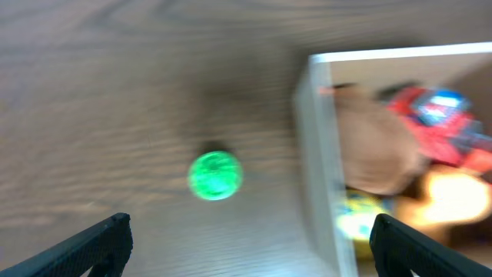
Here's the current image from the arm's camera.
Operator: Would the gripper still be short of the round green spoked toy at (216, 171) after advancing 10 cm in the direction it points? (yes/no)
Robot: yes
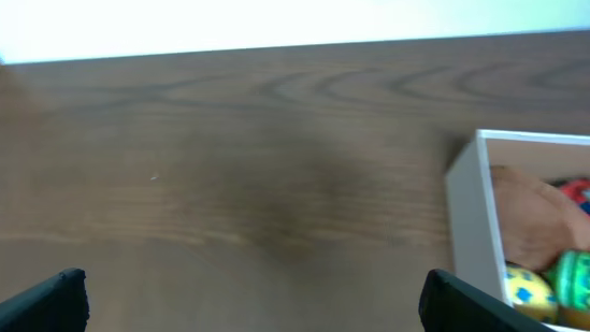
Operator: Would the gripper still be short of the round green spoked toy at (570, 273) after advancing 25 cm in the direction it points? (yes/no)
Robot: no
